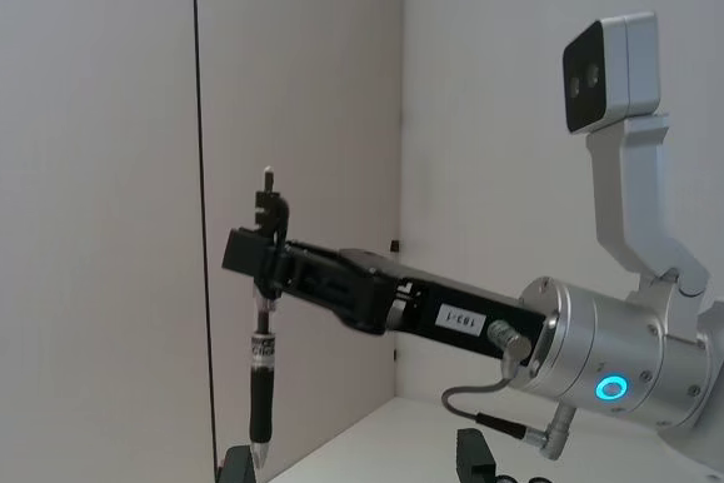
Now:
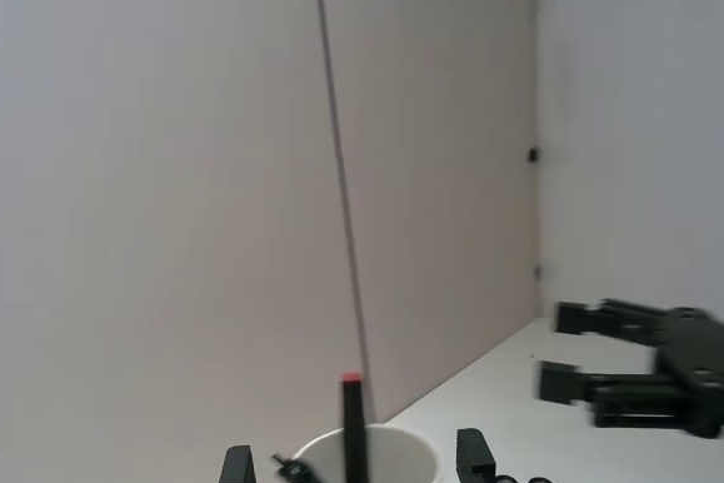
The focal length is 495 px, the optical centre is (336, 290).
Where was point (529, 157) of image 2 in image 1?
[392, 247]
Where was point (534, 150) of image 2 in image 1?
[396, 242]
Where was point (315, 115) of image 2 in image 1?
[183, 187]
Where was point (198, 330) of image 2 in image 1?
[18, 407]
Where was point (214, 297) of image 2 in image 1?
[44, 369]
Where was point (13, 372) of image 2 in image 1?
out of view
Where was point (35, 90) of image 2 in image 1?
out of view
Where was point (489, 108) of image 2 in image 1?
[357, 198]
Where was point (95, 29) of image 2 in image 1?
out of view
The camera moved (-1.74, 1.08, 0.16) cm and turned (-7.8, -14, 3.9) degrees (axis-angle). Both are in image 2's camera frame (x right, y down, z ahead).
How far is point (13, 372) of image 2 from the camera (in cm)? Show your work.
Same point in image 1: out of view, so can't triangulate
Estimated depth ≈ 28.3 cm
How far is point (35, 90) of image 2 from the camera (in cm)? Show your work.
Same point in image 1: out of view, so can't triangulate
Estimated depth ≈ 27.9 cm
